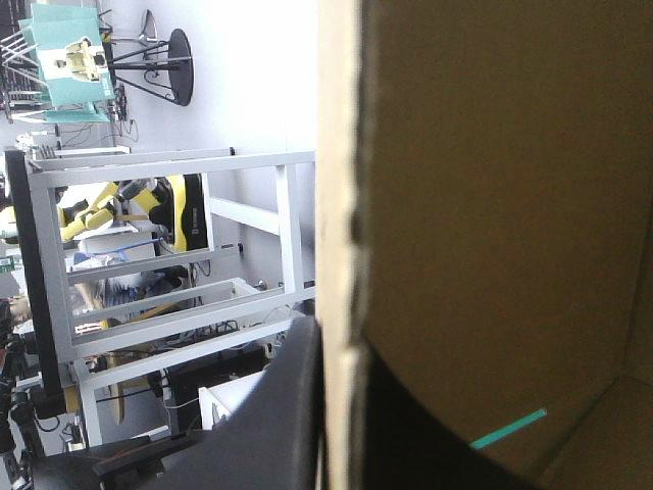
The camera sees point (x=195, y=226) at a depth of 3.59 m.
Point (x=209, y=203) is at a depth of 3.40 m.
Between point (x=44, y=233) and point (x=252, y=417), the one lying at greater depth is point (x=44, y=233).
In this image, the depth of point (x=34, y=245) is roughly 1.72 m.
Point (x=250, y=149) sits 2.94 m from the camera.
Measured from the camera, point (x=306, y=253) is 2.56 m away.
